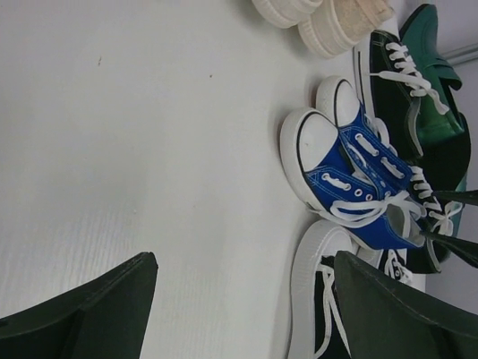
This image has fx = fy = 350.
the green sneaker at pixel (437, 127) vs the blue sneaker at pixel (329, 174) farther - the green sneaker
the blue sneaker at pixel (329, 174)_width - 3.7 in
